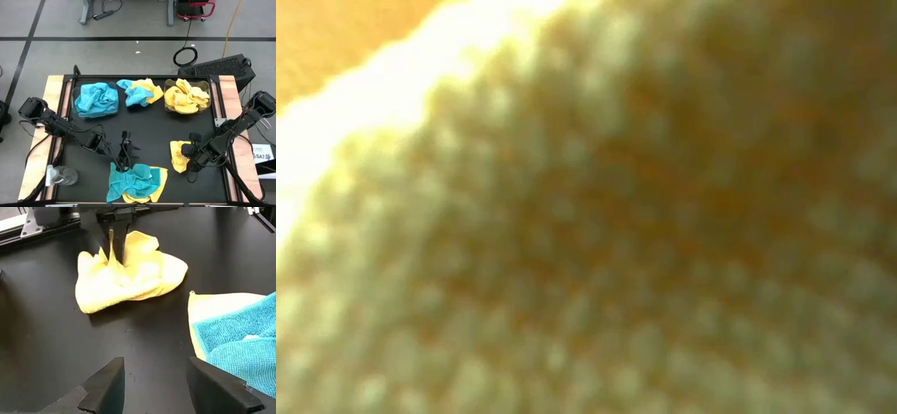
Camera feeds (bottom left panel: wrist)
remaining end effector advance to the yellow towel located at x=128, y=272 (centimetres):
23
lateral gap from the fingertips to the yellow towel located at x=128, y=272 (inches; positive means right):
-1
